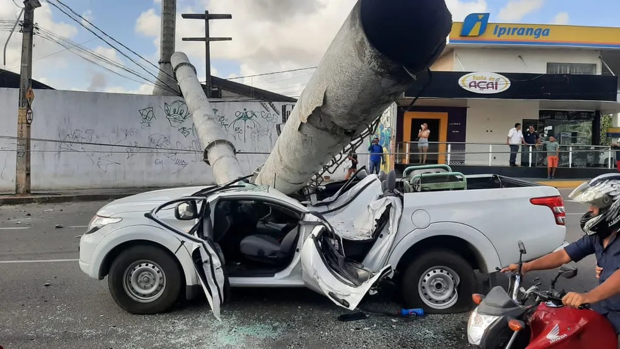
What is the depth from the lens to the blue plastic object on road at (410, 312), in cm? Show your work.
Opposite edges: (399, 312), (424, 312)
Actual size parallel to the image plane: about 25.2 cm
Size in the image = 424 - 399 = 25 px
Focal length: about 430 px
Depth = focal length * actual size / size in the image = 430 * 25.2 / 25 = 433.4 cm
